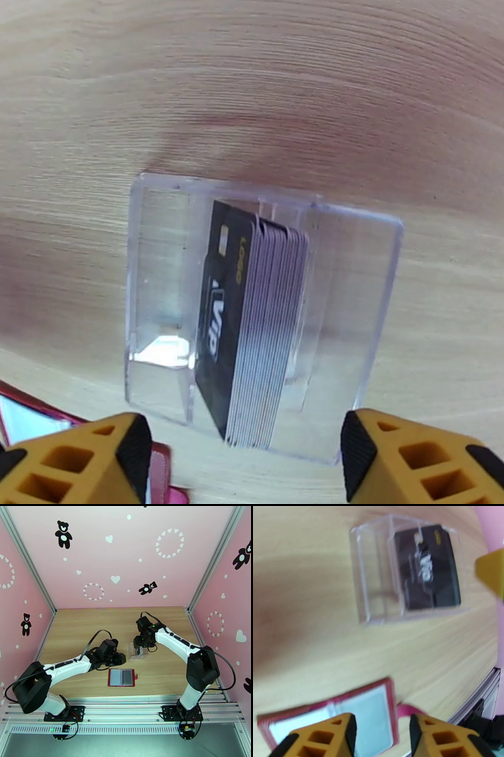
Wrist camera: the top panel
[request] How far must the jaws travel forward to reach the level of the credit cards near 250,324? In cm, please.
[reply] About 3.4 centimeters.
